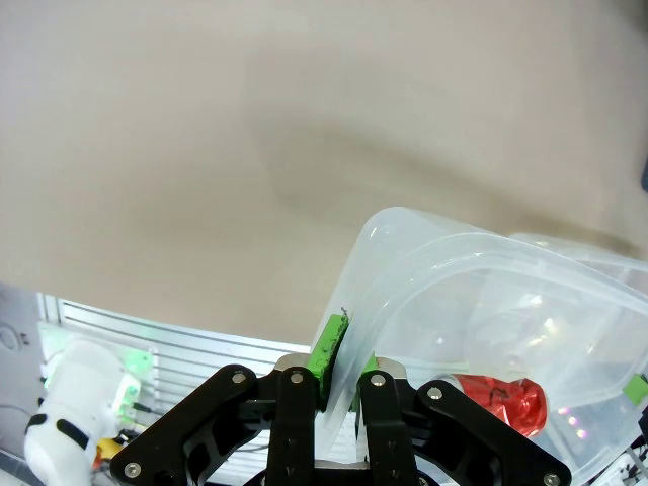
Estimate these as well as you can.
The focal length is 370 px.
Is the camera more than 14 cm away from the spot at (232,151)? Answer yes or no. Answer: Yes
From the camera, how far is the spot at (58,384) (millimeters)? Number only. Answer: 459
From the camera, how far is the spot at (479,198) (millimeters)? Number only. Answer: 354
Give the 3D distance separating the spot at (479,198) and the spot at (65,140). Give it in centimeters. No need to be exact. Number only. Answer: 42
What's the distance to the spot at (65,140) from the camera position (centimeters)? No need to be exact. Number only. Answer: 28
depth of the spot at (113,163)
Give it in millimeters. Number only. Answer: 302
